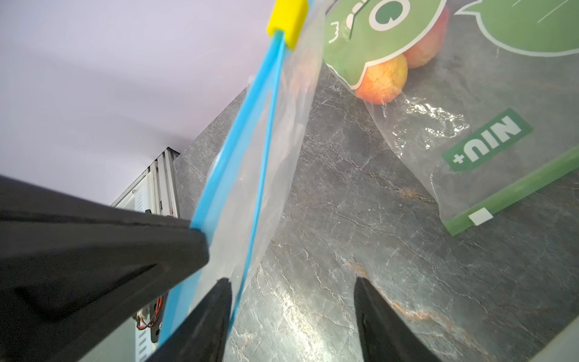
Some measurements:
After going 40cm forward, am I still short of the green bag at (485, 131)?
nope
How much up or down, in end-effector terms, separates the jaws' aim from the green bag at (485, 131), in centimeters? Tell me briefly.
3.0cm up in the wrist view.
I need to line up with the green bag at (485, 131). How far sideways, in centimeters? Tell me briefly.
Close to 20.9cm right.
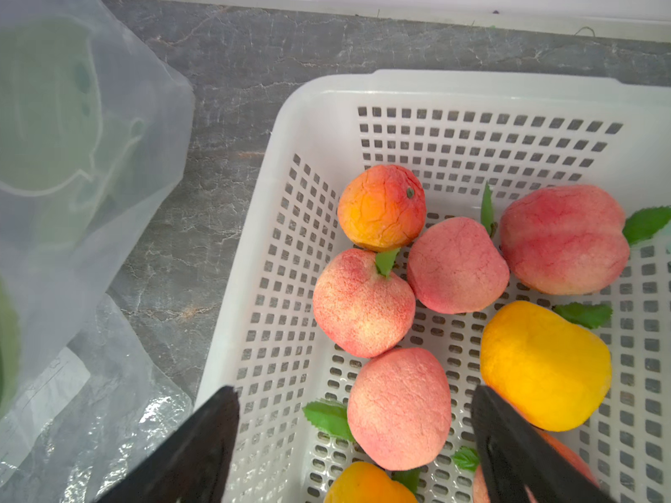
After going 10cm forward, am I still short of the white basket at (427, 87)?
yep
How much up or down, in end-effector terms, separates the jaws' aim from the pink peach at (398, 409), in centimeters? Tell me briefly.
6.9cm down in the wrist view.
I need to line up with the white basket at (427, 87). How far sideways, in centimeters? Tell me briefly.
Close to 4.6cm right.
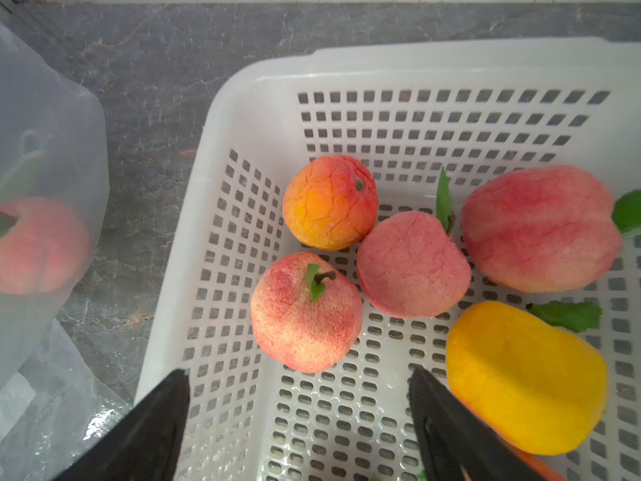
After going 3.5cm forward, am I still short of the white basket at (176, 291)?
yep
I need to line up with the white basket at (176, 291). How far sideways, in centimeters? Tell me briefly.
Close to 6.7cm left.
